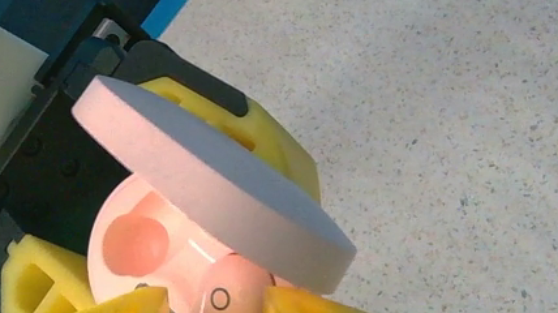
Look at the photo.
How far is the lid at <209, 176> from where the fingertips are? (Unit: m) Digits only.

0.03

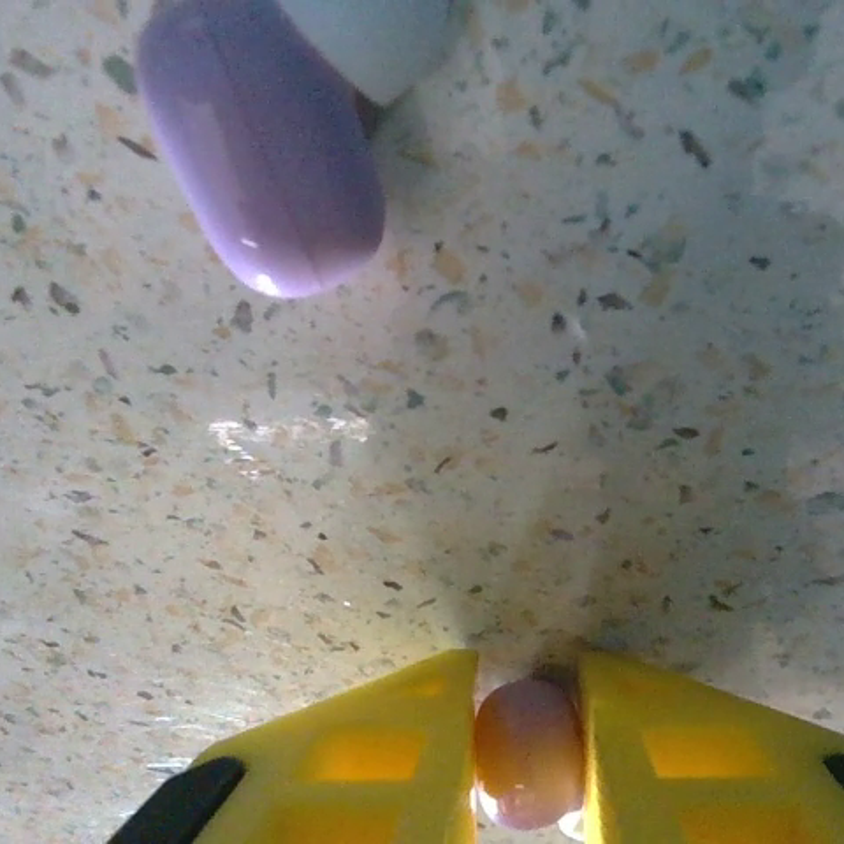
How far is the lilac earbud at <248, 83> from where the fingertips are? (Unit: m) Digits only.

0.08

